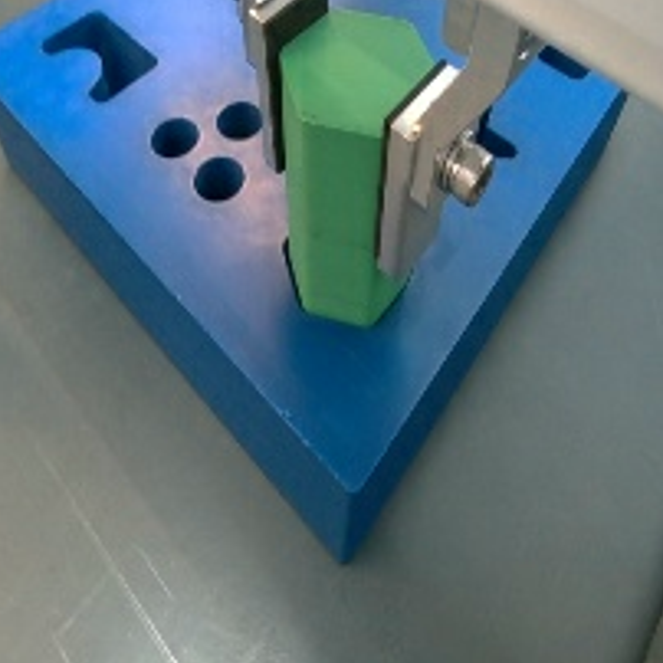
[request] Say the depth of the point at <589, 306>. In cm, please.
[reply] 23.6 centimetres.
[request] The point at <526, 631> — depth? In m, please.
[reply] 0.175 metres.
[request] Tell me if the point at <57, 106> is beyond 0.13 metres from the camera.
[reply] Yes.
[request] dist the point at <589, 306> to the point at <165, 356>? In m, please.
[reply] 0.189 metres.
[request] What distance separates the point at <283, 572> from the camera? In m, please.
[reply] 0.179 metres.
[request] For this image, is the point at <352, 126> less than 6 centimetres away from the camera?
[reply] No.
